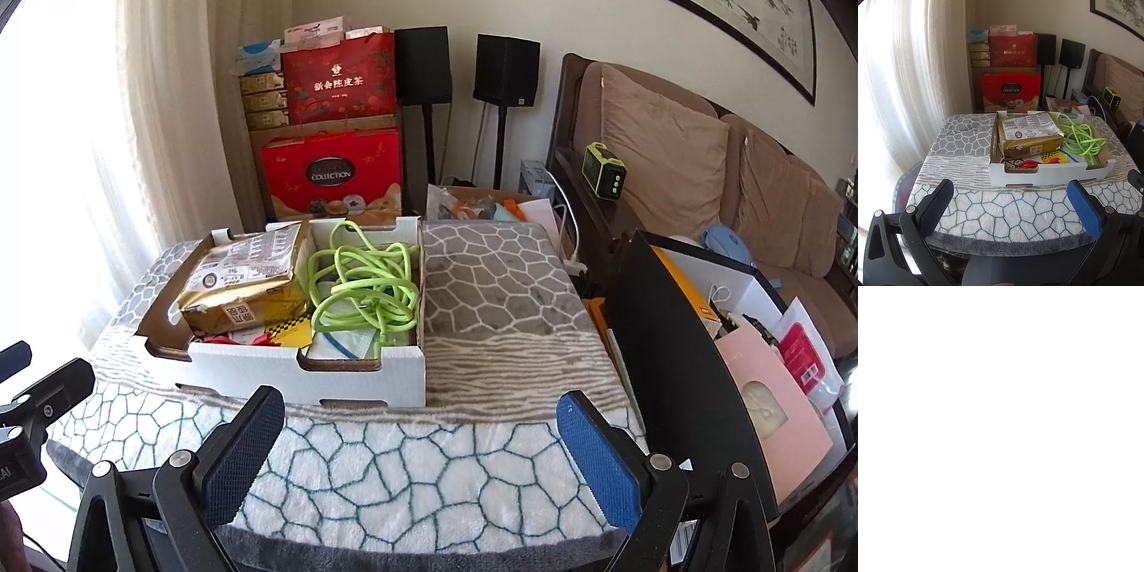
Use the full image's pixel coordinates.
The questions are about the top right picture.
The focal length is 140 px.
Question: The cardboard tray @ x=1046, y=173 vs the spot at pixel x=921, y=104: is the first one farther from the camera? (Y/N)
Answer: N

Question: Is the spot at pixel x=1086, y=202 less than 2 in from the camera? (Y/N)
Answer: N

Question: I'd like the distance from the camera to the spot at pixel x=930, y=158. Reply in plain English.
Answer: Close to 12.4 in.

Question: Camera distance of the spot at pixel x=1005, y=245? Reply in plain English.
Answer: It's 6.5 in away.

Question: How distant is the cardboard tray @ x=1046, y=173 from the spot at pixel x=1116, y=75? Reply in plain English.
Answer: About 42.5 in apart.

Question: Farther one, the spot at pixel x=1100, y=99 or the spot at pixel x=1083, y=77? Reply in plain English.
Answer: My answer is the spot at pixel x=1083, y=77.

